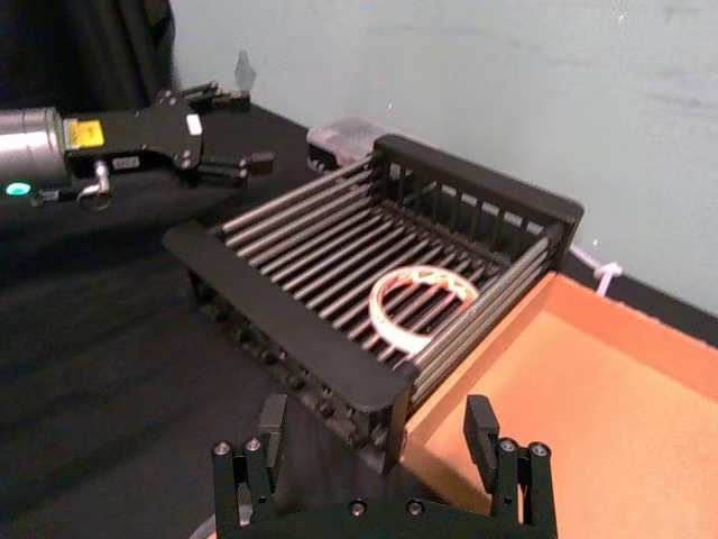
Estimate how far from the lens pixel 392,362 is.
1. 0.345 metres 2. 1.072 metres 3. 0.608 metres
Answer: 1
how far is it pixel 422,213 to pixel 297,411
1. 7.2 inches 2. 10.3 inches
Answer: 2
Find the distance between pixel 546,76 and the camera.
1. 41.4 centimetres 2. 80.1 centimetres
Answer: 1
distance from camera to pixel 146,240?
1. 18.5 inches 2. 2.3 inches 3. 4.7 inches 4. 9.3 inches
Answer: 1
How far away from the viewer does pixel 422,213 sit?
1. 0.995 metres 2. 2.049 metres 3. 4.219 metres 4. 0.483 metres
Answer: 4
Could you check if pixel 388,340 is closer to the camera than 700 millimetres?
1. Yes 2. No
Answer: 1
